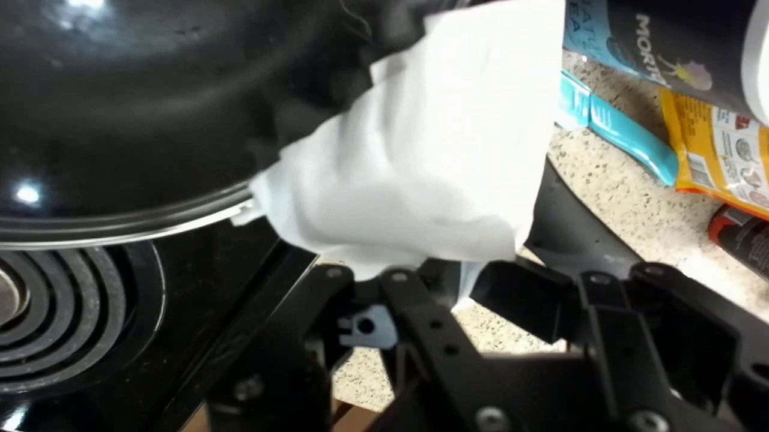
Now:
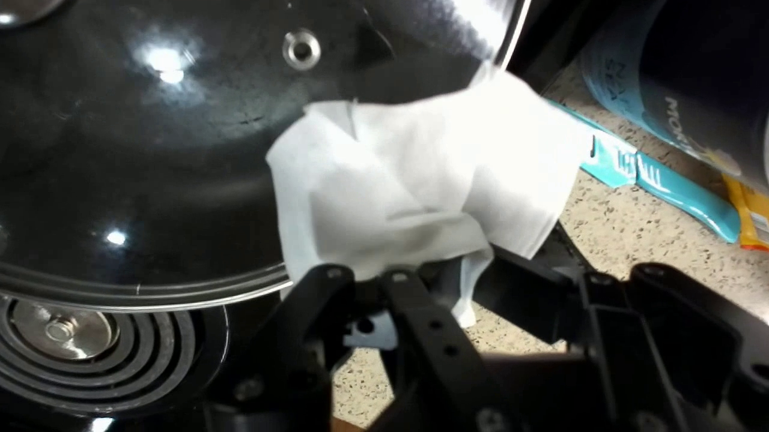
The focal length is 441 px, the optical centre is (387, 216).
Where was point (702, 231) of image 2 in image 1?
[644, 176]
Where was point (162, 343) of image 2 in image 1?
[85, 306]
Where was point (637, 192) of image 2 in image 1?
[588, 136]
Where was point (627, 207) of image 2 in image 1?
[578, 151]
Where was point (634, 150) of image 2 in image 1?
[588, 91]
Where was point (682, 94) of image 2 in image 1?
[656, 13]
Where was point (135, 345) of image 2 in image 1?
[50, 310]
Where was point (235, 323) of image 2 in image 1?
[172, 274]
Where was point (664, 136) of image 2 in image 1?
[628, 64]
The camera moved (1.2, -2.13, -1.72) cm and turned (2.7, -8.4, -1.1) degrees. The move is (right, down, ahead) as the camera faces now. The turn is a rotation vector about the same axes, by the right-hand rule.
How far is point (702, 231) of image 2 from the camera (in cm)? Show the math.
Match in image 1: (644, 176)
Lens distortion: small
With the camera's turn undone = (644, 176) rotated by (-2.7, 8.4, 1.1) degrees = (739, 200)
Shift in x = 739 − 702 = 37 px
Pixels from centre = 739 − 387 = 352 px
Depth = (focal length × move right − pixels from centre × move ahead) / shift = (441 × 1.2 − 352 × (-1.72)) / 37 = (529.2 − (-605.44)) / 37 = 1134.64 / 37 = 30.7 cm
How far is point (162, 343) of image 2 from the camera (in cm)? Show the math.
Match in image 1: (85, 306)
Lens distortion: small
With the camera's turn undone = (85, 306) rotated by (-2.7, 8.4, 1.1) degrees = (168, 315)
Shift in y = 315 − 343 = -28 px
Pixels from centre = 315 − 216 = 99 px
Depth = (focal length × move down − pixels from centre × move ahead) / shift = (441 × (-2.13) − 99 × (-1.72)) / (-28) = (-939.33 − (-170.28)) / (-28) = -769.05 / (-28) = 27.5 cm
